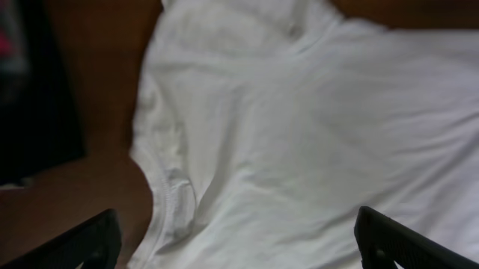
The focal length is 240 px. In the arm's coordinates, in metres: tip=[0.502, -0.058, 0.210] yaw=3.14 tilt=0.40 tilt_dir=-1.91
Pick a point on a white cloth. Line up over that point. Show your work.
White cloth: pixel (307, 119)
Going straight down, the gripper lands at: (216, 148)
Offset right in the image ≈ 0.118 m
Offset up in the image ≈ 0.038 m
Image right, in the arm's axes = (cos(yaw), sin(yaw)) = (cos(3.14), sin(3.14)) = (-1.000, 0.002)
Image up, in the arm's axes = (-sin(yaw), cos(yaw)) = (-0.002, -1.000)
Move = offset right × image right + offset up × image up = 0.118 × (-1.000, 0.002) + 0.038 × (-0.002, -1.000) = (-0.118, -0.038) m
Target = tip + move = (0.502, -0.058) + (-0.118, -0.038) = (0.384, -0.096) m
Length of the move = √((-0.118)² + (-0.038)²) = 0.124 m
Already lined up (within 0.02 m)? 0.124 ≥ 0.02, so no
